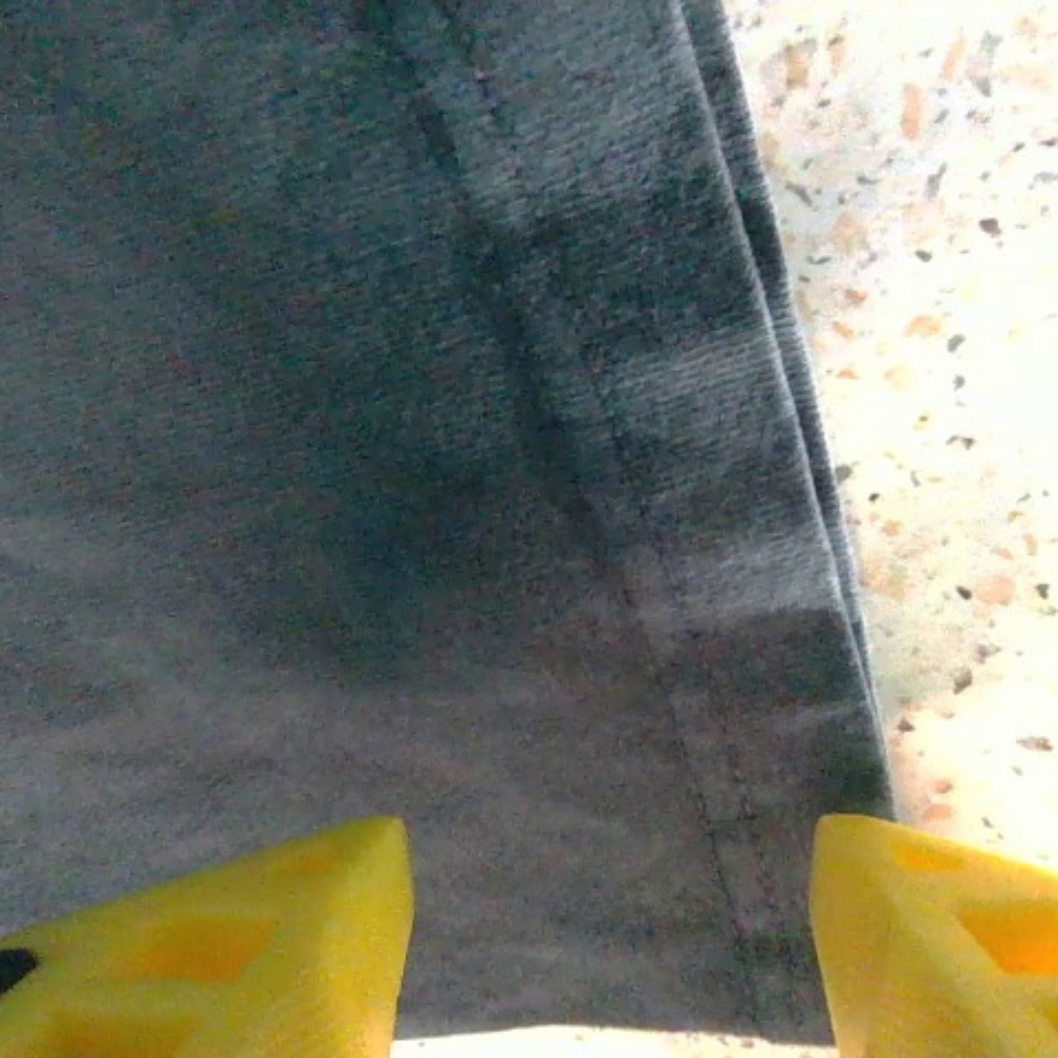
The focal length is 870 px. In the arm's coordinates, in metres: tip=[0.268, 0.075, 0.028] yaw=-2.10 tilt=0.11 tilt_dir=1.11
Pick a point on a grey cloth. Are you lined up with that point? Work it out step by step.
Grey cloth: pixel (360, 457)
Spot straight below the gripper: (622, 752)
Error right in the picture ≈ -0.028 m
Error up in the picture ≈ 0.039 m
Picture right, in the arm's axes = (cos(yaw), sin(yaw)) = (cos(-2.10), sin(-2.10)) = (-0.505, -0.863)
Picture up, in the arm's axes = (-sin(yaw), cos(yaw)) = (0.863, -0.505)
Move = error right * picture right + error up * picture up = -0.028 * (-0.505, -0.863) + 0.039 * (0.863, -0.505) = (0.048, 0.004) m
Target = tip + move = (0.268, 0.075) + (0.048, 0.004) = (0.316, 0.079) m
Length of the move = sqrt(0.048^2 + 0.004^2) = 0.048 m
Lined up (within 0.02 m)? 0.048 >= 0.02, so no
